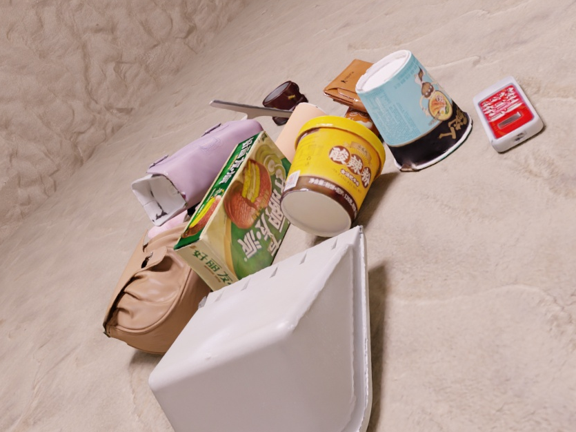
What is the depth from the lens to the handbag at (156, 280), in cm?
91.0
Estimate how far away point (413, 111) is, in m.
0.729
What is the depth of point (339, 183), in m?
0.741
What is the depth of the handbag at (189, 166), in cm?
101.7
